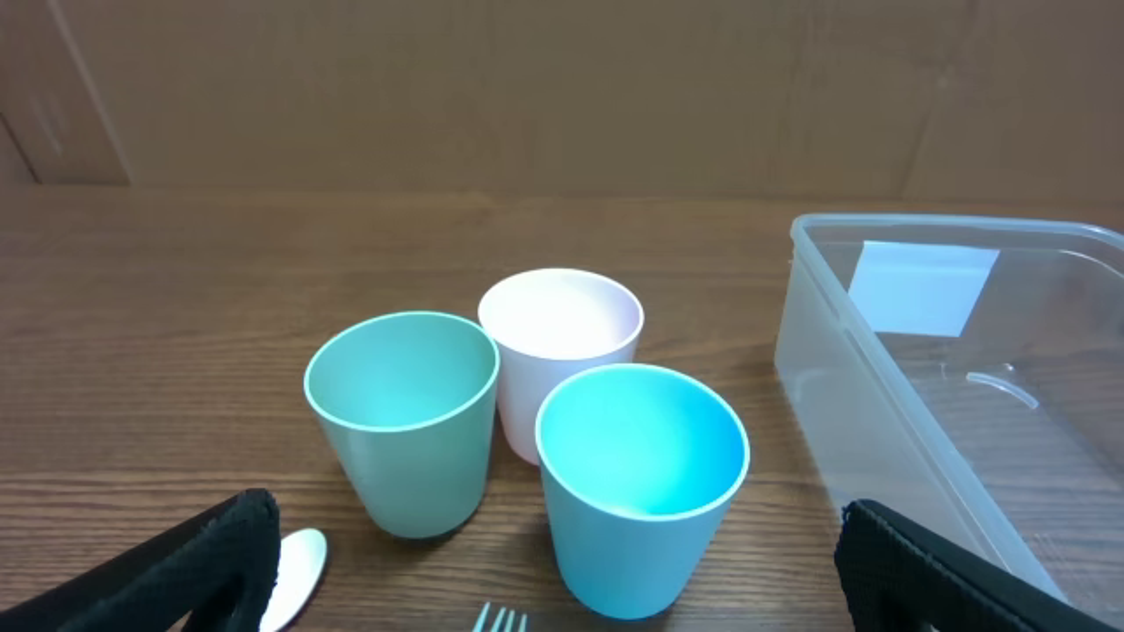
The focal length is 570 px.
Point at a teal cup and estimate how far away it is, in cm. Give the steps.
Position in the image: (399, 376)
Endpoints: (373, 319), (473, 511)
Span in the image = sqrt((473 - 373)**2 + (511 - 319)**2) = 216 px
Real span ~ 9.9 cm
Depth = focal length * real span / span in the image = 570 * 9.9 / 216 = 26.1 cm
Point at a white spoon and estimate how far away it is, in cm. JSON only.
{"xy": [306, 543], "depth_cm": 25.2}
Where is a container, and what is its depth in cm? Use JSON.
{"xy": [951, 343], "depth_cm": 36.6}
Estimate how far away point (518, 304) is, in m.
0.30
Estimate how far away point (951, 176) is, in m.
0.59
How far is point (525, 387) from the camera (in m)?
0.26
